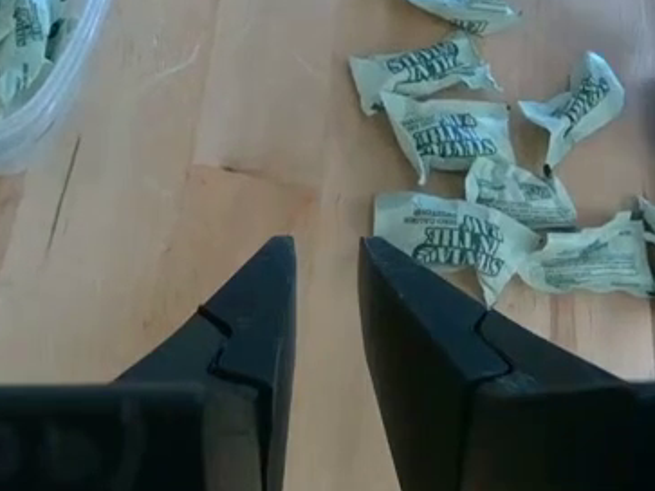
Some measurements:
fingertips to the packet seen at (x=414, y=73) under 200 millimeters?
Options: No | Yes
Yes

